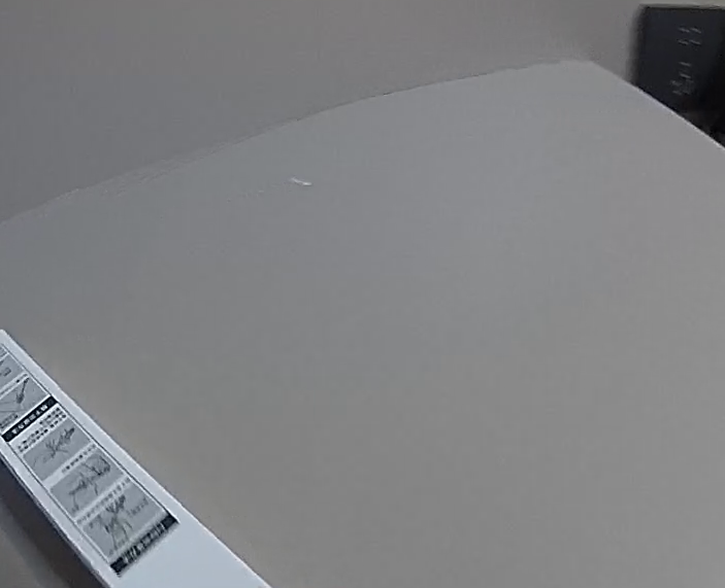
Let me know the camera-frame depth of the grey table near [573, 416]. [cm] The camera is 17.9 cm from the grey table near [573, 416].
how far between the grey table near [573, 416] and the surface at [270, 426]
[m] They're about 0.091 m apart.
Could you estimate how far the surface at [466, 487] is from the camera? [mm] Roughly 164 mm from the viewpoint.
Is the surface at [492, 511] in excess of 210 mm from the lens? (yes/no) No.
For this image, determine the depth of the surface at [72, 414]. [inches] Looks like 6.2 in.
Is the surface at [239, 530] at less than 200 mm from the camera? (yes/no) Yes.
